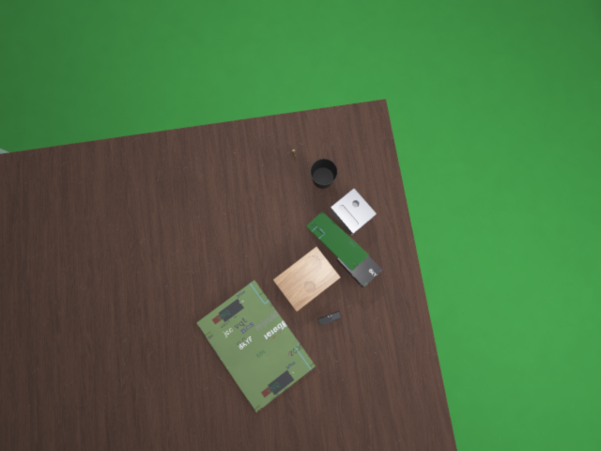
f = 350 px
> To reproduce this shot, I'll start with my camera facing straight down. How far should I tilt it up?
10 deg
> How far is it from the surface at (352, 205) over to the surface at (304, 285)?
21.2cm
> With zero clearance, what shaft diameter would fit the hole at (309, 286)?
2.6cm
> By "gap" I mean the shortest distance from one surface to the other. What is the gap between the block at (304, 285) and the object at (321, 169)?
13.8cm
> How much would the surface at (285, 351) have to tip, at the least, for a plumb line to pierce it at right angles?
0 deg
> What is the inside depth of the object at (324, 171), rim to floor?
4.6cm
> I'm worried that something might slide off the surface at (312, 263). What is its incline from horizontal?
0 deg
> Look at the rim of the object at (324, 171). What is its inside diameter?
5.9cm
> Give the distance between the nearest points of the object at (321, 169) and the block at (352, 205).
4.0cm
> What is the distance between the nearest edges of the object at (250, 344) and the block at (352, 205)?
23.6cm
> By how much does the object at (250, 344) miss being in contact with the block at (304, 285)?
3.6cm
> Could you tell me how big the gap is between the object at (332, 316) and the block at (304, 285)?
4.2cm
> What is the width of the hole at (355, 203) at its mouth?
1.6cm
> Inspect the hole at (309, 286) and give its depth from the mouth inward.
0.6cm
